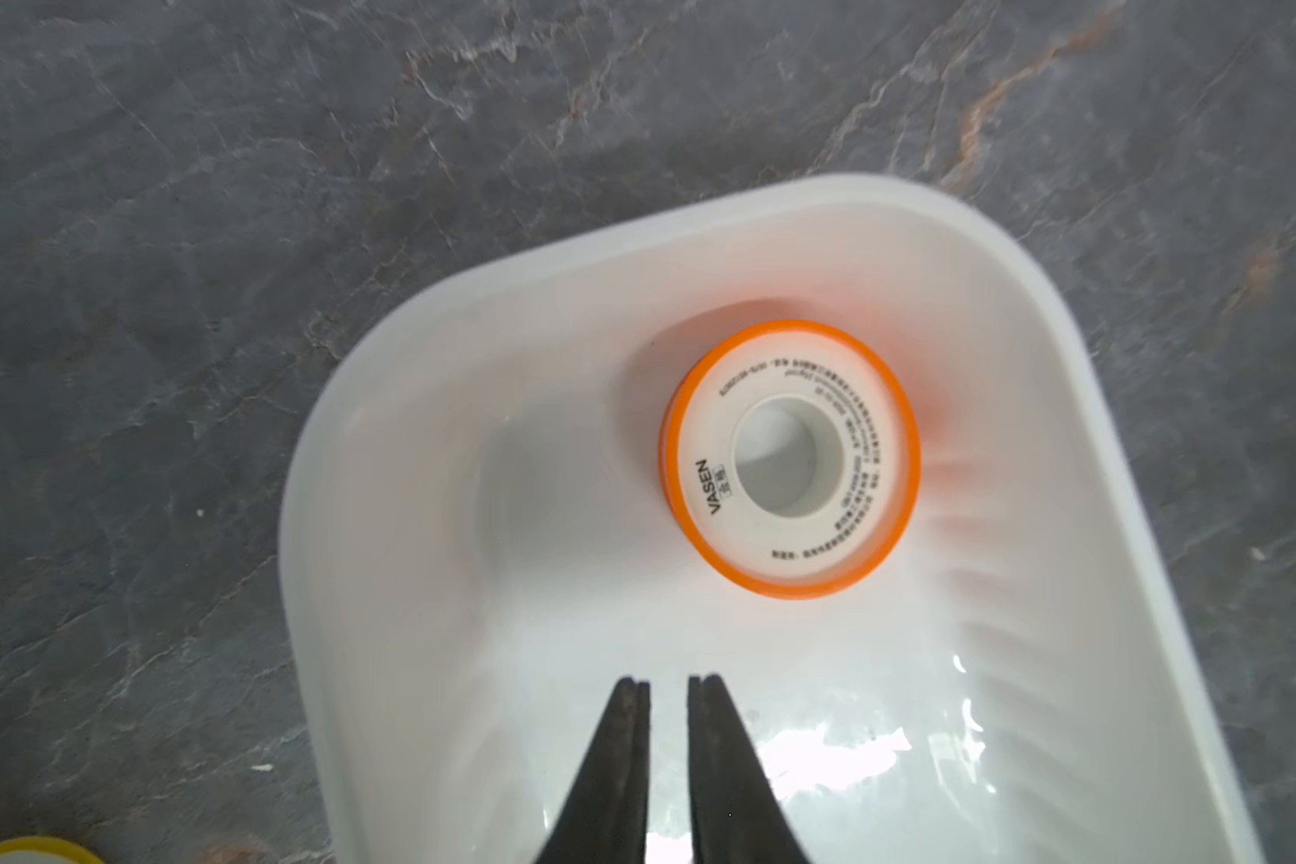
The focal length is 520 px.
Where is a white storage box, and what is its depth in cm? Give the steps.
Position in the image: (377, 382)
Opposite edges: (280, 519), (1145, 519)
Size in pixels = 1145 - 280 = 865 px
True size ≈ 16.8 cm
Depth = focal length * true size / size in pixels = 520 * 16.8 / 865 = 10.1 cm
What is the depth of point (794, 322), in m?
0.14
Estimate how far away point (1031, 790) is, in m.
0.15
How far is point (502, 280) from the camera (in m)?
0.10
